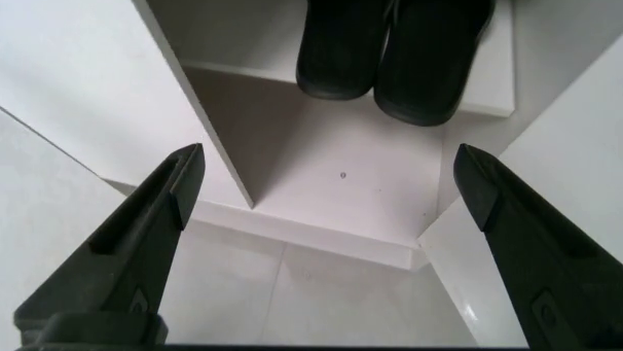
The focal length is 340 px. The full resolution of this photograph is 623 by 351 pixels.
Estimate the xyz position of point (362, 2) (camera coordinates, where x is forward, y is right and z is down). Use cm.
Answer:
(23.9, 3.6, -12.4)

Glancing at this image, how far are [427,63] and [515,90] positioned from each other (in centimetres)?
8.4

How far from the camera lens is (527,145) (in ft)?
0.67

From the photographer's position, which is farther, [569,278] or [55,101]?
[55,101]

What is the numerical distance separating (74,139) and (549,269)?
0.41 meters

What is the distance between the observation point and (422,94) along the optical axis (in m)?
0.23

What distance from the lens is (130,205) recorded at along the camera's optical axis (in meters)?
0.09

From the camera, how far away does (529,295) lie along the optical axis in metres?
0.09

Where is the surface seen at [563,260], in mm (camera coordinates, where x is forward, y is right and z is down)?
(75, 56, 19)

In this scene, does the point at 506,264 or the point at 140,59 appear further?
the point at 140,59

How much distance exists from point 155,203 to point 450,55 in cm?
21.7

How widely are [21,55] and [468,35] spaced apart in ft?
1.00

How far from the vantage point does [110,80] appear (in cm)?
22.6

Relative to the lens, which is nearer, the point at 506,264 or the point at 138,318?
the point at 138,318

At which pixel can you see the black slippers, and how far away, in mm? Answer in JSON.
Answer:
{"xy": [393, 43], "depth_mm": 232}

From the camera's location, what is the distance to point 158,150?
12.84 inches

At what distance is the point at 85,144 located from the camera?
356 millimetres

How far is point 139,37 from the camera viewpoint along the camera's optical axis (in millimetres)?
178
